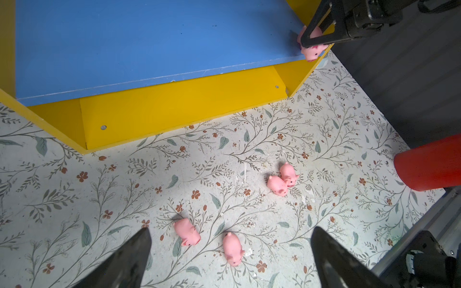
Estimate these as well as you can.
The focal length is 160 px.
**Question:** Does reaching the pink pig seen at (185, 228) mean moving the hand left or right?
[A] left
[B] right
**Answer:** A

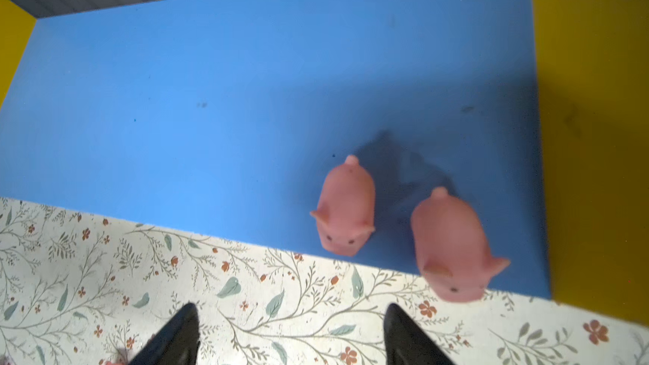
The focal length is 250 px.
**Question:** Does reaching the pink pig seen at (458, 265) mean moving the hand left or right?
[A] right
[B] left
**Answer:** A

